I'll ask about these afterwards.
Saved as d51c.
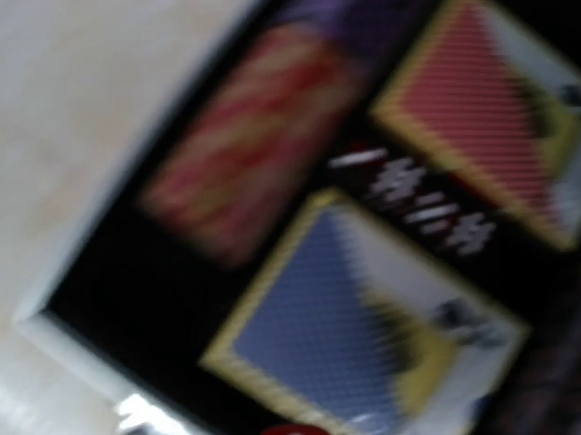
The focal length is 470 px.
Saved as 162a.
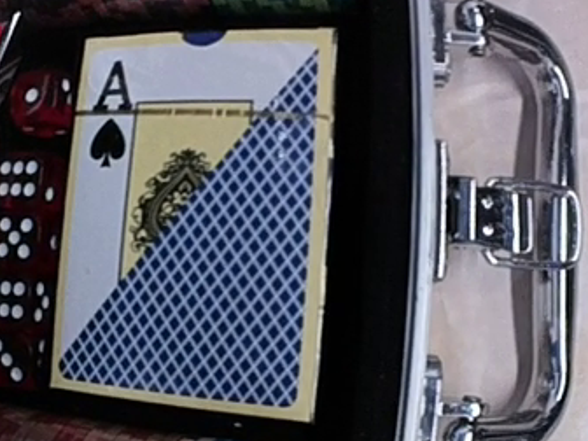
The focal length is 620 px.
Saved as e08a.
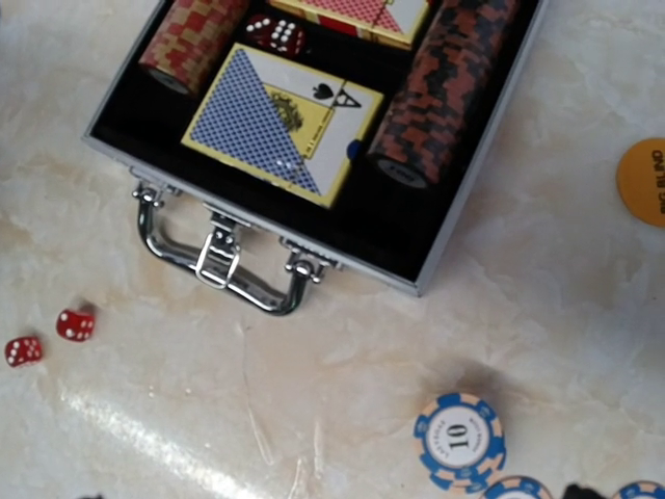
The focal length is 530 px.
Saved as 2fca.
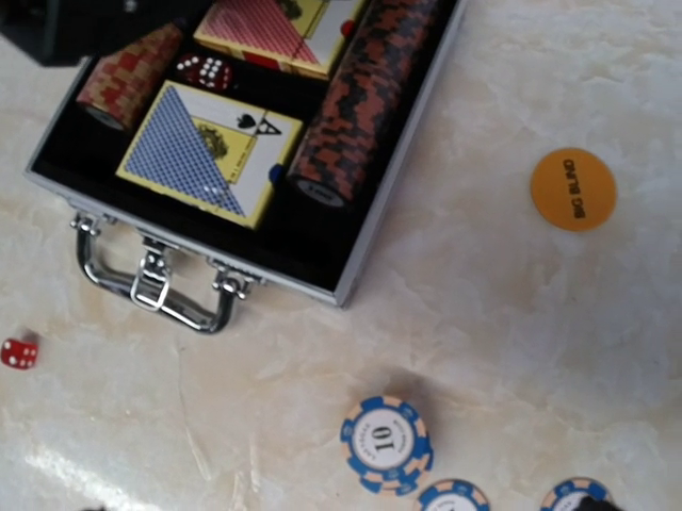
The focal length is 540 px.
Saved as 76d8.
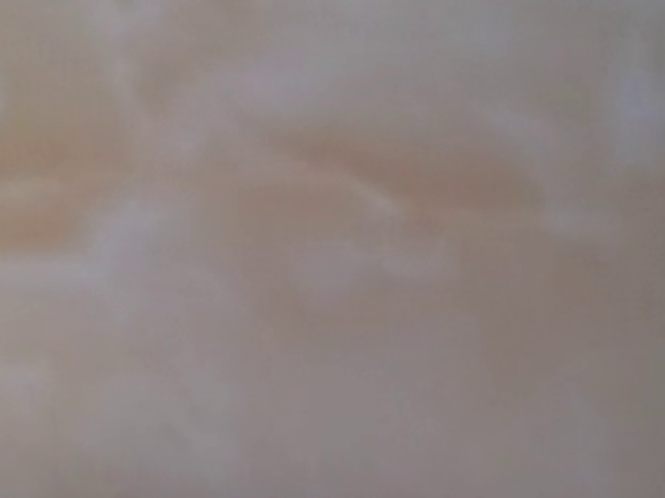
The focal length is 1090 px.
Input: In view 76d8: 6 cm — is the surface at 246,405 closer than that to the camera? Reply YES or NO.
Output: NO
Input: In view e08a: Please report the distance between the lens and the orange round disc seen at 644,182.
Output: 25.4 cm
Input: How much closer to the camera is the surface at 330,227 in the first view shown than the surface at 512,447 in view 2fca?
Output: 10.9 cm
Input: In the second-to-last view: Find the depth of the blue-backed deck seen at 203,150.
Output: 29.0 cm
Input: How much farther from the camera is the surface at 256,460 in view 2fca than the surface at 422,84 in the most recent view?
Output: 17.8 cm
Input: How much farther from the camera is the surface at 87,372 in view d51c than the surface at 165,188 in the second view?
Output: 2.3 cm
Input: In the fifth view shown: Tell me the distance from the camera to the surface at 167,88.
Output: 9.4 cm
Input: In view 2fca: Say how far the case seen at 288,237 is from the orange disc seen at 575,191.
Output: 15.9 cm
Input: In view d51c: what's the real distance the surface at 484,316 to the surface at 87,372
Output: 14.4 cm
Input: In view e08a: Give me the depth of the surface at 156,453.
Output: 27.6 cm
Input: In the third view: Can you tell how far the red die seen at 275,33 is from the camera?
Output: 28.2 cm
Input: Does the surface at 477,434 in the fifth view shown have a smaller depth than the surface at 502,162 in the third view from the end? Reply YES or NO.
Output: YES
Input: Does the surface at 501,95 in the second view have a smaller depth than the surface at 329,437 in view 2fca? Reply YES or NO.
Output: YES
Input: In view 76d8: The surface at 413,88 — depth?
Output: 9.5 cm
